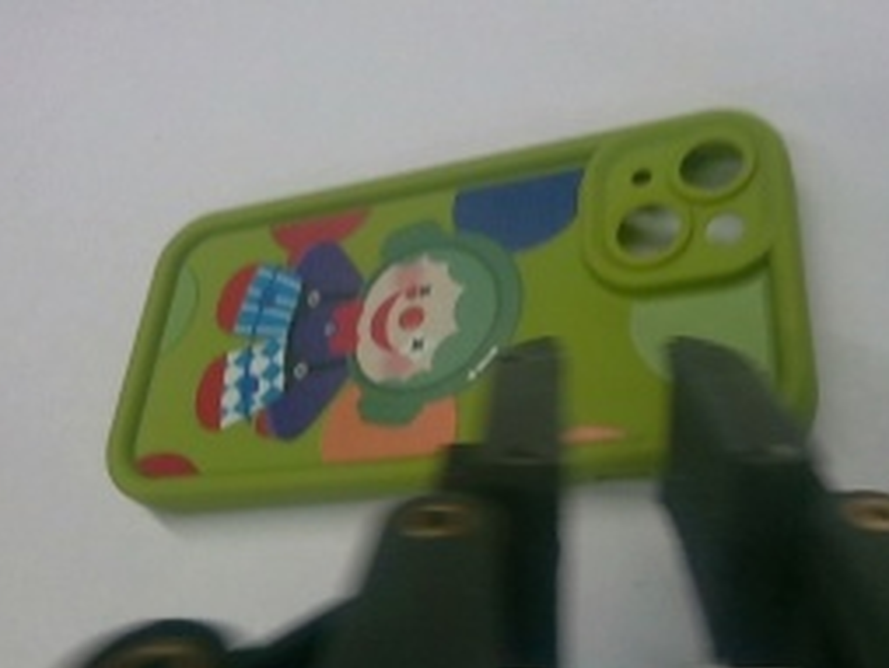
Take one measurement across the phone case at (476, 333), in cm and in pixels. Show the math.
Actual size ≈ 15.1 cm
Opposite edges: (122, 407), (800, 266)
Apparent size = √((800 − 122)² + (407 − 266)²) = 693 px
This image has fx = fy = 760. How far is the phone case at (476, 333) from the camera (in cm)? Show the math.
Depth = focal length × actual size ÷ apparent size = 760 × 15.1 ÷ 693 = 16.6 cm
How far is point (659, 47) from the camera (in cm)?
18.2
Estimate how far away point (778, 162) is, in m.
0.15
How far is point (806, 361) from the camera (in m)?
0.13
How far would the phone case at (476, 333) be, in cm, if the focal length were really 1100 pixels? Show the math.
Depth = focal length × actual size ÷ apparent size = 1100 × 15.1 ÷ 693 = 24.0 cm
